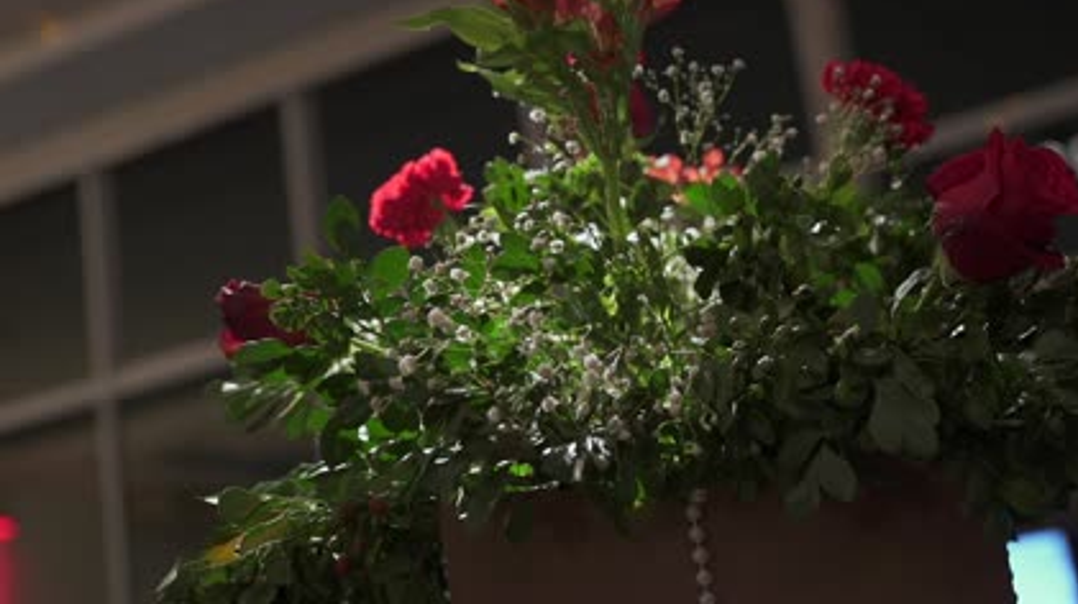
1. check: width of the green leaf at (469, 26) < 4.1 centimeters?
yes
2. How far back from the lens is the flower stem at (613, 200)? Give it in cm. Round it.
The depth of the flower stem at (613, 200) is 134 centimeters.
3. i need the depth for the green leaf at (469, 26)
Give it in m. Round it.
The green leaf at (469, 26) sits 1.31 meters from the camera.
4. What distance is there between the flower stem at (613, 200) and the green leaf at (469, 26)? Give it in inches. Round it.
The distance of the flower stem at (613, 200) from the green leaf at (469, 26) is about 5 inches.
